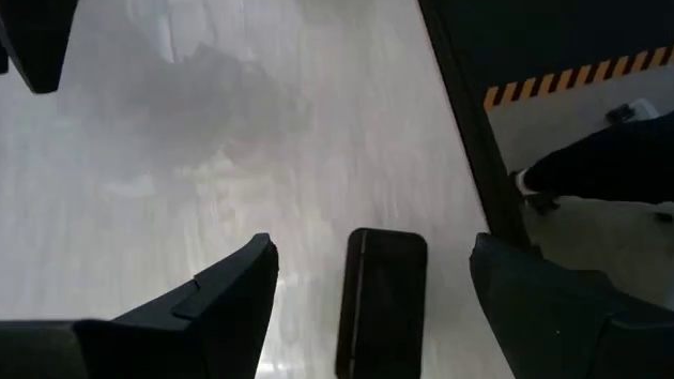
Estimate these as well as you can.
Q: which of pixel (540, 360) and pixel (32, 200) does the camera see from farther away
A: pixel (32, 200)
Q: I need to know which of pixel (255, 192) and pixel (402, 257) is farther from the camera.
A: pixel (255, 192)
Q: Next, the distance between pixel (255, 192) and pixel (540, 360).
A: 17.3 cm
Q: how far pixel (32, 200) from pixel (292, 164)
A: 16.8 cm
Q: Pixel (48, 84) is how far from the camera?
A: 18.4 cm
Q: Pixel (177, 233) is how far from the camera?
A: 21.0 cm
